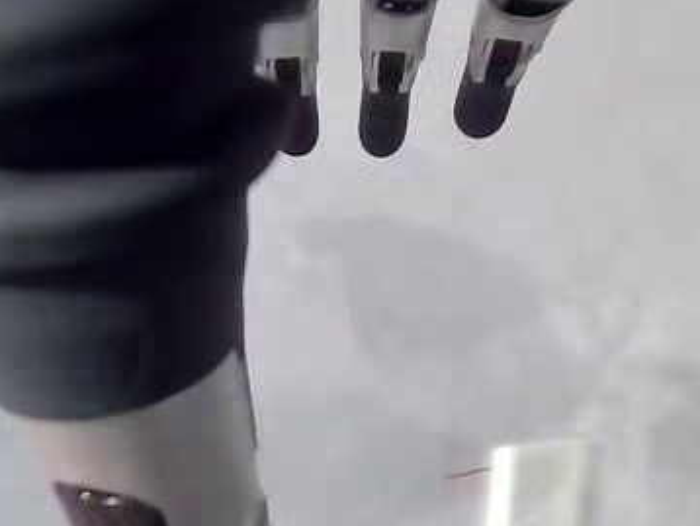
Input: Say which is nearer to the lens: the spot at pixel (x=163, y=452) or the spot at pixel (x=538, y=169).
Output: spot at pixel (x=163, y=452)
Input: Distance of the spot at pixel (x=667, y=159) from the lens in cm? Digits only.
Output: 54.7
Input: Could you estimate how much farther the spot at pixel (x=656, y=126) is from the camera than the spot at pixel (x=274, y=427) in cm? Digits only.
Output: 25.6
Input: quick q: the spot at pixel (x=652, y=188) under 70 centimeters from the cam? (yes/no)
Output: yes
